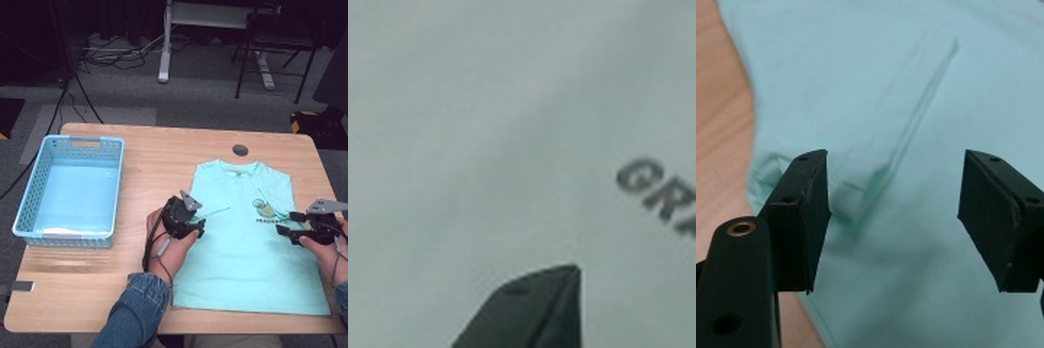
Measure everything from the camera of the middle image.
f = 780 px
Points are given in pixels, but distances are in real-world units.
Compute the norm of the vector from point (x=443, y=256) to point (x=443, y=105).
4.0 cm
How far does the camera sit from point (x=557, y=134)?
17.4 cm
the depth at point (x=425, y=116)?
18.5 cm
